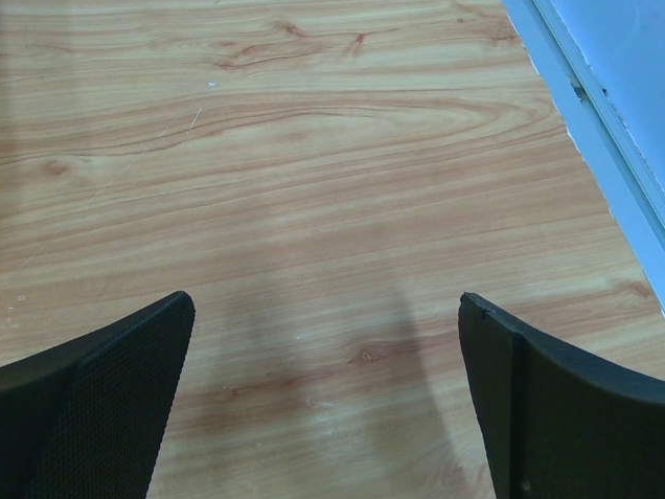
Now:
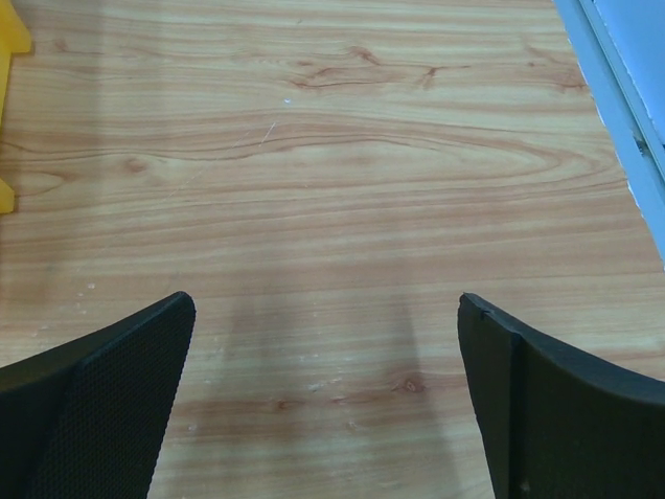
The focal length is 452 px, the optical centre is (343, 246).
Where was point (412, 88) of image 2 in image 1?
[341, 57]
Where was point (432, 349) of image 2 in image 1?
[386, 317]
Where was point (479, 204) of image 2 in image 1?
[420, 166]
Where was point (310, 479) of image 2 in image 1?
[272, 463]
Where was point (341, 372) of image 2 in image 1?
[294, 352]
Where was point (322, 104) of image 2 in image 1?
[249, 83]
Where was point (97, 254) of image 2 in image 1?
[25, 264]
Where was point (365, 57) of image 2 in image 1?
[289, 30]
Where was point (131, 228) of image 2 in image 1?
[58, 233]
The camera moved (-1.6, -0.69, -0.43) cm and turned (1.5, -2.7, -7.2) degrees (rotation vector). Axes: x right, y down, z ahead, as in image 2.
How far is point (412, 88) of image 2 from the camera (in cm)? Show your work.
Same point in image 1: (341, 57)
Lens distortion: small
With the camera's turn undone = (341, 57) rotated by (-1.5, 2.7, 7.2) degrees = (385, 73)
Disparity in x = 385 - 412 = -27 px
Pixels from centre = 385 - 343 = 42 px
Depth = (focal length · move right - pixels from centre · move ahead) / disparity = (452 · (-1.6) - 42 · (-0.43)) / (-27) = (-723.2 - (-18.06)) / (-27) = -705.14 / (-27) = 26.1 cm
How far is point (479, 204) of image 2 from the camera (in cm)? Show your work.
Same point in image 1: (420, 166)
Lens distortion: small
With the camera's turn undone = (420, 166) rotated by (-1.5, 2.7, 7.2) degrees = (450, 189)
Disparity in x = 450 - 479 = -29 px
Pixels from centre = 450 - 343 = 107 px
Depth = (focal length · move right - pixels from centre · move ahead) / disparity = (452 · (-1.6) - 107 · (-0.43)) / (-29) = (-723.2 - (-46.01)) / (-29) = -677.19 / (-29) = 23.4 cm
